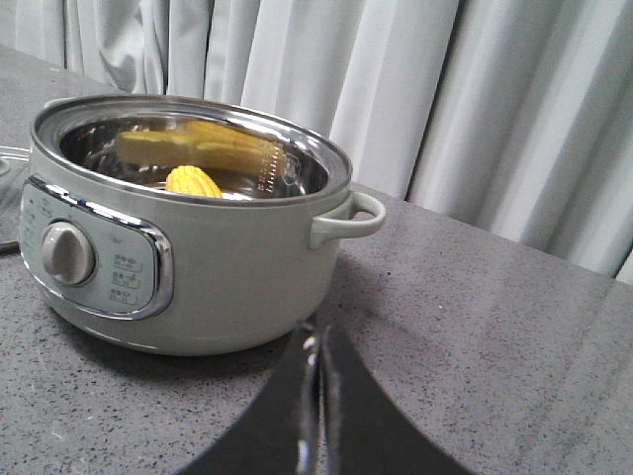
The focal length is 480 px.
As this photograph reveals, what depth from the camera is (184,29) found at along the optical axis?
2.740 feet

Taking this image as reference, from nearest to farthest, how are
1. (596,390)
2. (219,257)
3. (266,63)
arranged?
(219,257) < (596,390) < (266,63)

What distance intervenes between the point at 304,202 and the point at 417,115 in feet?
1.42

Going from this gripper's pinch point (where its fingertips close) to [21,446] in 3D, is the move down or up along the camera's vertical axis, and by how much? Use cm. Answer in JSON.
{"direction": "down", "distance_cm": 8.9}

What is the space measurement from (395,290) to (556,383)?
0.16 meters

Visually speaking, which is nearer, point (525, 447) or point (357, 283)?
point (525, 447)

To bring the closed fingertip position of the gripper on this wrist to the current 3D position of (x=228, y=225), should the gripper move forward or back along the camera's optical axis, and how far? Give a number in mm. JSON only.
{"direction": "forward", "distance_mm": 177}

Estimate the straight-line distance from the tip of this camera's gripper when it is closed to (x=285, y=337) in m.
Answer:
0.28

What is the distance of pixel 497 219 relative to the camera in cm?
71.2

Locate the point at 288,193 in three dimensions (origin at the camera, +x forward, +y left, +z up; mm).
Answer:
(483, 32, 34)

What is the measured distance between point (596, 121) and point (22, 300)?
0.66 m

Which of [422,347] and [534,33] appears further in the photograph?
[534,33]

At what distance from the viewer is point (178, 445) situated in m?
0.29

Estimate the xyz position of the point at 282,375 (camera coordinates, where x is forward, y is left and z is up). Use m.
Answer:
(0.088, 0.007, -0.027)

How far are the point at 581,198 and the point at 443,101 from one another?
0.748ft

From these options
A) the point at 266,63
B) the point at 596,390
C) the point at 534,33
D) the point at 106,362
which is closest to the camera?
the point at 106,362

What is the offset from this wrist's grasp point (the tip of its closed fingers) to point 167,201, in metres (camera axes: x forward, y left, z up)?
(0.164, 0.089, 0.047)

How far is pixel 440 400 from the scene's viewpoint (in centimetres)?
36.9

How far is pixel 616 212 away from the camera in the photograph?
0.63 meters

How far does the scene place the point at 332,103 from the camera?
77.9 centimetres

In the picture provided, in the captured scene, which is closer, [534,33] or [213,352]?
[213,352]

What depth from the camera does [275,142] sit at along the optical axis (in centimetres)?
47.8

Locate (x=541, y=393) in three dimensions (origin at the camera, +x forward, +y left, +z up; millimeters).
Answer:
(400, -181, -136)

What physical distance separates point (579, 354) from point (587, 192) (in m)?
0.28

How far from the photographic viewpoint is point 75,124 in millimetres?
381

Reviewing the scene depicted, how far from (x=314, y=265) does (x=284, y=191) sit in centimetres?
15.5

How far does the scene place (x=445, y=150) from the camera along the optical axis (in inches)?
27.30
